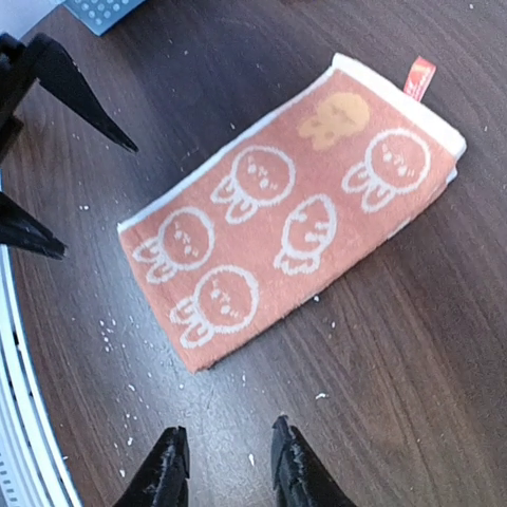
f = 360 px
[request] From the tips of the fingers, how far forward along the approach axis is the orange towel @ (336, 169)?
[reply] 7.1 inches
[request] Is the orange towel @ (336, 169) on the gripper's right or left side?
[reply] Right
